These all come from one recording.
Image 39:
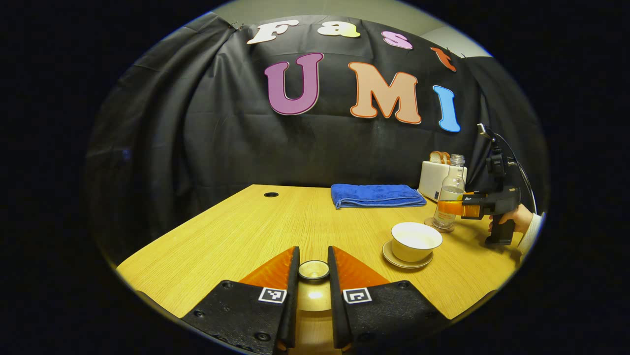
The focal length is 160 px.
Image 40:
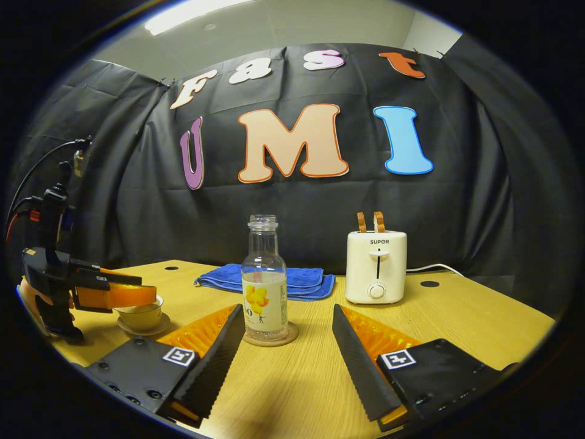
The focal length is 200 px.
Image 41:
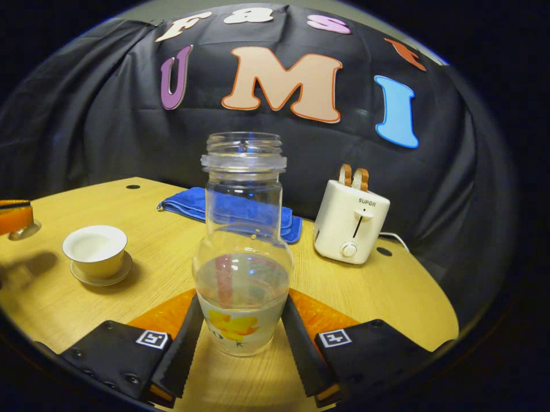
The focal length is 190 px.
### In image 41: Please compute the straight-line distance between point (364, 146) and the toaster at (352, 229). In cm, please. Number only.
30.8

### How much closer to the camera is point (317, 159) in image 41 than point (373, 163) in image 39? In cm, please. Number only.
12.7

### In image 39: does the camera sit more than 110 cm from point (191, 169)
No.

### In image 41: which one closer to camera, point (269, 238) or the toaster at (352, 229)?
point (269, 238)

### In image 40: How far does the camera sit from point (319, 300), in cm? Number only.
37.5

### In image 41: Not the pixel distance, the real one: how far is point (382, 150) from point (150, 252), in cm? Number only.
61.5

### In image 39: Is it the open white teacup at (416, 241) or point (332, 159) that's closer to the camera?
open white teacup at (416, 241)

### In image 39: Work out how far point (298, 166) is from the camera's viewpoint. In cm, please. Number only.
64.7

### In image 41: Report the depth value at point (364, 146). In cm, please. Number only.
45.2

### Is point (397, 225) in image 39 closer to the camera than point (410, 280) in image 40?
Yes.

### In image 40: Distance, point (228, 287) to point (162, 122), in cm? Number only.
112.8

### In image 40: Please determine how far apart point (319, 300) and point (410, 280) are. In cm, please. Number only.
26.2

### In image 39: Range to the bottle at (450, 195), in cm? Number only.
25.1

